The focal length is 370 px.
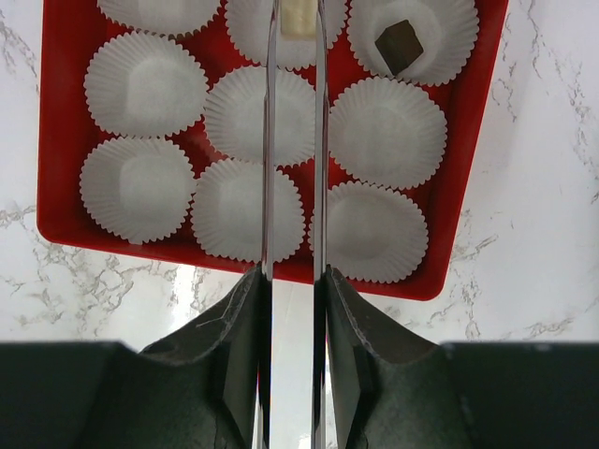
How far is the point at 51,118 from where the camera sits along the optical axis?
21.2cm

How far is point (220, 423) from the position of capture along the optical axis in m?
0.067

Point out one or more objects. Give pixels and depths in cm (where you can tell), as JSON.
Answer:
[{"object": "cream-white chocolate", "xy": [298, 17]}, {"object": "red nine-compartment box", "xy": [60, 140], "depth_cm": 22.2}, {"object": "dark brown chocolate", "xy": [400, 45], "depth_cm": 22.8}]

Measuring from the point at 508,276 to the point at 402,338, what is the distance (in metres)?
0.243

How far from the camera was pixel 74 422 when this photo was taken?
31 mm

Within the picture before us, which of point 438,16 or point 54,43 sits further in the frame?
point 438,16

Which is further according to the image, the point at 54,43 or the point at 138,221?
the point at 138,221

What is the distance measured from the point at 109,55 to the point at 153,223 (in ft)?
0.371

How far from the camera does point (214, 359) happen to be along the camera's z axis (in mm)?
63

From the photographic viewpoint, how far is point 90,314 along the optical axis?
29.1 centimetres

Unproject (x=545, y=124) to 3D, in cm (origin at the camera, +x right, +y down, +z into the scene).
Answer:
(17.8, -7.2, 26.0)

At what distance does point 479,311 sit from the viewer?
28.3 centimetres

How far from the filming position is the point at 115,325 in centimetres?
29.2

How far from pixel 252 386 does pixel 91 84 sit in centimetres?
22.5

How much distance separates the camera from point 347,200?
24.7cm

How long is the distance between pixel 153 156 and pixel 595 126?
0.317m

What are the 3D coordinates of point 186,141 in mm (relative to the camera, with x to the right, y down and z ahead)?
(-78, -59, 257)

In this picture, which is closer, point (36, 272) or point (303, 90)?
point (303, 90)
